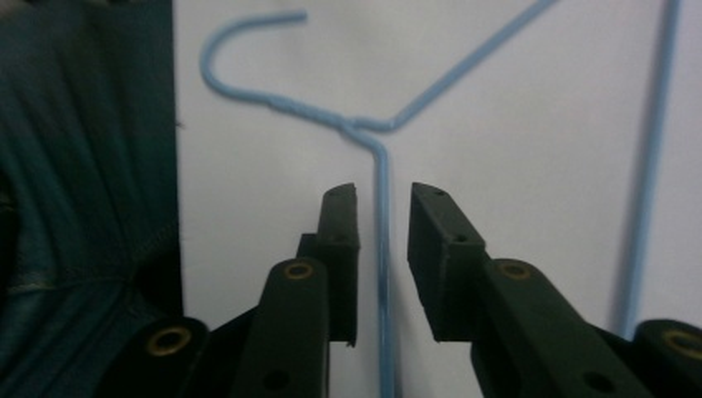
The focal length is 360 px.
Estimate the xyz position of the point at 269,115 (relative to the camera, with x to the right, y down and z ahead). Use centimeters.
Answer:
(-3.6, -3.7, 16.1)

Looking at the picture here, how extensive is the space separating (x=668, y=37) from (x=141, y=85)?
0.309 metres

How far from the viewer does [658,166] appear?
144 mm

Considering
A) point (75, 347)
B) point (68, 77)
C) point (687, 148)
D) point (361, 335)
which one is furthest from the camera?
point (68, 77)

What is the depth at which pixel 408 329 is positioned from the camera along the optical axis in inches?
4.95

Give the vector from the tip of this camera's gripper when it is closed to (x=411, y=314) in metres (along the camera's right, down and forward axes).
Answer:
(0.013, 0.034, 0.015)

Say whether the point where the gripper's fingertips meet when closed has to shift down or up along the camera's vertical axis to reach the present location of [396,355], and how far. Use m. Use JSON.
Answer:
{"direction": "down", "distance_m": 0.047}

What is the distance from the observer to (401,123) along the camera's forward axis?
157 millimetres

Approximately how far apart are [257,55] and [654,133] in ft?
0.589

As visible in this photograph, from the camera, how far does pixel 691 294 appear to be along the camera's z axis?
0.126 metres

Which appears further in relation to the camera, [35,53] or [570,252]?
[35,53]

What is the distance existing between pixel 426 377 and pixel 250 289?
69 millimetres

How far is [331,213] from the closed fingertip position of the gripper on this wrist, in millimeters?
27

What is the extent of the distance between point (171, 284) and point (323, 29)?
231 millimetres

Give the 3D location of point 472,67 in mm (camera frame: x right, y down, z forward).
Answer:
(57, -61, 167)

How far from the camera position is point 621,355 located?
58mm

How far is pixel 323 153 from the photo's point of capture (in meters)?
0.153

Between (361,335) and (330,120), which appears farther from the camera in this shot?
(330,120)

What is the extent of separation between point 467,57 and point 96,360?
275 millimetres

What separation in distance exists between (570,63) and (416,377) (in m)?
0.152

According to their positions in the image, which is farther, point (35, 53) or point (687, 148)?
point (35, 53)

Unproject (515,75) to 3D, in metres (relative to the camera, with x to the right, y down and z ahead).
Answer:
(0.076, -0.056, 0.164)

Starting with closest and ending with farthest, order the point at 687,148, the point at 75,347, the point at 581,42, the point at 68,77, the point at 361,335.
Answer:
the point at 361,335 → the point at 687,148 → the point at 581,42 → the point at 75,347 → the point at 68,77

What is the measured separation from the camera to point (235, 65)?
172 millimetres

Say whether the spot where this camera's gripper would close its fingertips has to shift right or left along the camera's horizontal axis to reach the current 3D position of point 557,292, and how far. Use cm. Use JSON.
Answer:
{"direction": "right", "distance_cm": 2.7}

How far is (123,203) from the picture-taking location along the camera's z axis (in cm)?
25.9

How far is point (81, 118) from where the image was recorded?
9.38 inches
